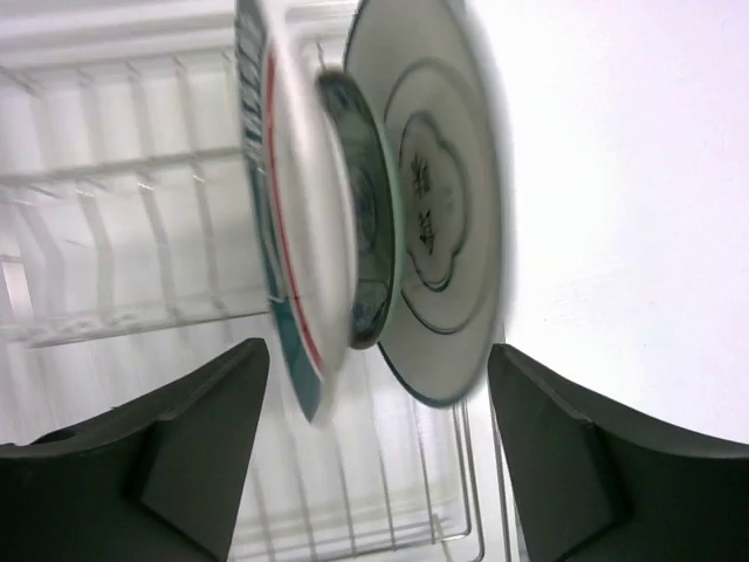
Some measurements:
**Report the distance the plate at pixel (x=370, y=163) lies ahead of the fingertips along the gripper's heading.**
9.6 centimetres ahead.

